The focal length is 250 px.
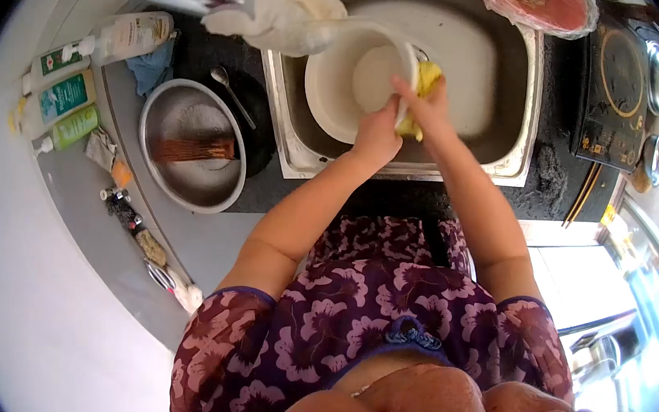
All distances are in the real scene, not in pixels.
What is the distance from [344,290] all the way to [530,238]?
5.214ft

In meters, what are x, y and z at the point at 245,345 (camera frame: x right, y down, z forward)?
(-0.071, 0.114, 0.175)

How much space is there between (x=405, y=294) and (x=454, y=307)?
2.17 inches

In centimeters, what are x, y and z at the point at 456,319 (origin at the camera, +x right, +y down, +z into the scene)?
(11.9, 10.6, 19.5)

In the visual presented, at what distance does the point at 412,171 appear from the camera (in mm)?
454

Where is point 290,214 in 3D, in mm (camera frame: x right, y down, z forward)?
(-57, 11, 360)

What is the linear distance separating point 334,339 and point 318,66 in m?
0.463

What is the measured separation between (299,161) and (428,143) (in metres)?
0.258

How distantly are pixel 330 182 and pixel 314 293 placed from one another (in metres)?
0.180

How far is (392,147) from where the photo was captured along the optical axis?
1.197 feet

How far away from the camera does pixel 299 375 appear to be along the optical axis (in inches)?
6.64

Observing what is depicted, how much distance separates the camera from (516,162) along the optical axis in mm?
390

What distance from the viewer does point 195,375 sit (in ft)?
0.451

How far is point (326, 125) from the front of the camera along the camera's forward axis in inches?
18.36

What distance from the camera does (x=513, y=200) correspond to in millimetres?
438

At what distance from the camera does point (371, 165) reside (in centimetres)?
36.9

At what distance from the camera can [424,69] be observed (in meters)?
0.347
